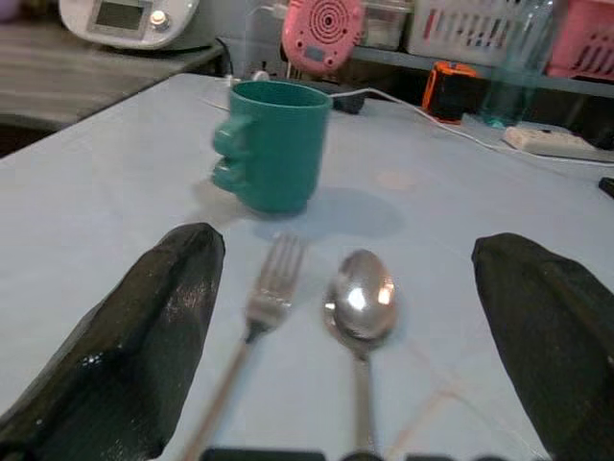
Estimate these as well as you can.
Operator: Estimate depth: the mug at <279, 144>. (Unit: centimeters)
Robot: 26.8
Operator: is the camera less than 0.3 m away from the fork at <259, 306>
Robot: Yes
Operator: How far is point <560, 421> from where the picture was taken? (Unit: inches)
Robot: 2.7
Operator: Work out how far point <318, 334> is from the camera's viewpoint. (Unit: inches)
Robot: 8.4
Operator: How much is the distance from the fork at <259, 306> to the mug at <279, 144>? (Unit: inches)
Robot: 4.4
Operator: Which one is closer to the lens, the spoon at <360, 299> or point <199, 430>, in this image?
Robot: point <199, 430>
